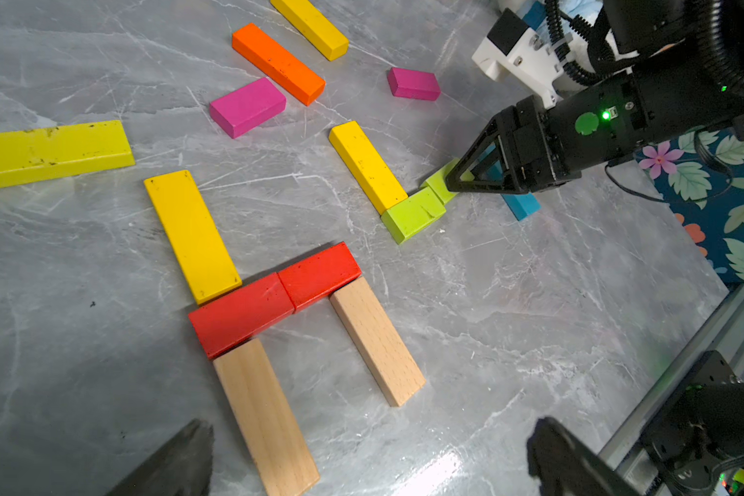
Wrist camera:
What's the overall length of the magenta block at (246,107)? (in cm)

6.2 centimetres

